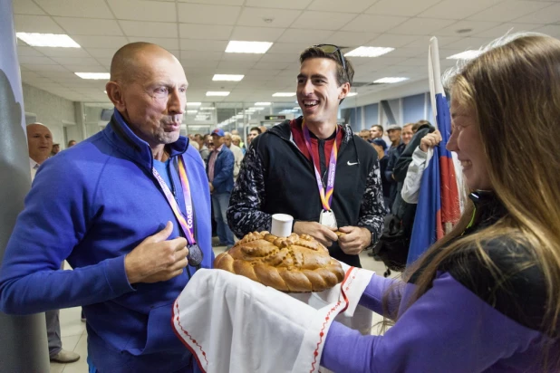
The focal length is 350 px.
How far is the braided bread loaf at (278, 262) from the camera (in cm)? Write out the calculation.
Edges: (213, 262), (343, 270)
Actual size ≈ 33.9 cm
Size in pixels = √((343 − 213)² + (270 − 262)²) = 130 px
Distance = focal length × actual size / size in pixels = 350 × 33.9 / 130 = 91.3 cm
